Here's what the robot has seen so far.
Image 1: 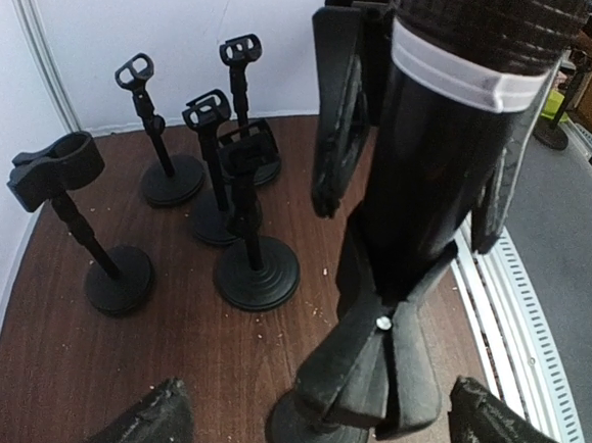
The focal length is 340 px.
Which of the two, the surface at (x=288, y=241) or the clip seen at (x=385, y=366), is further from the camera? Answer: Depth comparison of the surface at (x=288, y=241) and the clip seen at (x=385, y=366): the farther is the surface at (x=288, y=241).
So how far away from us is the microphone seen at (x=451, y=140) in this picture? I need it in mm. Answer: Looking through the camera, the microphone seen at (x=451, y=140) is about 79 millimeters away.
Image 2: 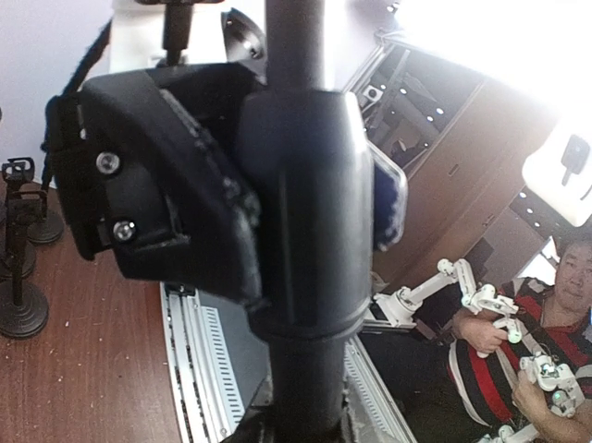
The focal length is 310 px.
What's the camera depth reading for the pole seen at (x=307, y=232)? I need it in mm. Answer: From the lens, the pole seen at (x=307, y=232) is about 46 millimeters away.
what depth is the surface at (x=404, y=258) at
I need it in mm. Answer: The distance from the camera to the surface at (x=404, y=258) is 2919 millimeters.
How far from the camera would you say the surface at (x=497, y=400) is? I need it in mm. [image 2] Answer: The camera's distance to the surface at (x=497, y=400) comes out to 726 millimeters.
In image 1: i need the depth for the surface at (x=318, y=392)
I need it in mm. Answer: The depth of the surface at (x=318, y=392) is 86 millimeters.
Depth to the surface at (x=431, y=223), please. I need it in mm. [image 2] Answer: The estimated depth of the surface at (x=431, y=223) from the camera is 2758 millimeters.
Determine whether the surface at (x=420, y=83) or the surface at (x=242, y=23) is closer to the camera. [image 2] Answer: Of the two, the surface at (x=420, y=83) and the surface at (x=242, y=23), the one nearest the camera is the surface at (x=242, y=23).
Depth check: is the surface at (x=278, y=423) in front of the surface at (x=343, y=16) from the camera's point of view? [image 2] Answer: yes
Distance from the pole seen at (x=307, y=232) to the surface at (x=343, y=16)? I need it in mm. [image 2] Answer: Measured in 3D, the distance from the surface at (x=343, y=16) to the pole seen at (x=307, y=232) is 772 millimeters.
